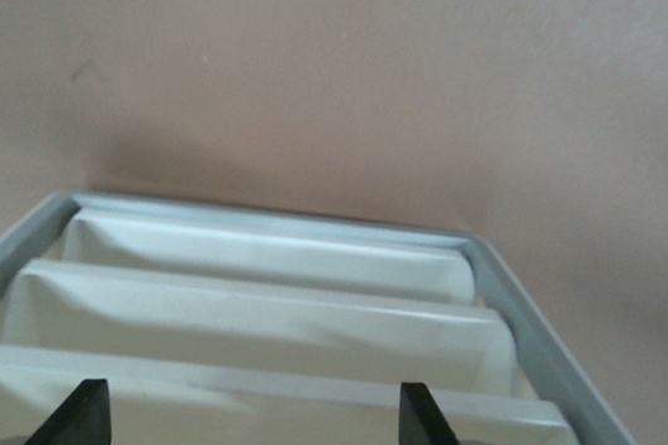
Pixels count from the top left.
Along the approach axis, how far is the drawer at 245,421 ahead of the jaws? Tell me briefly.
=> 2.3 cm.
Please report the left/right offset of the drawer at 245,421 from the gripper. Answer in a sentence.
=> It comes to 0.6 cm left.
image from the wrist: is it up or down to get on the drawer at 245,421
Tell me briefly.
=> Down, in the image.
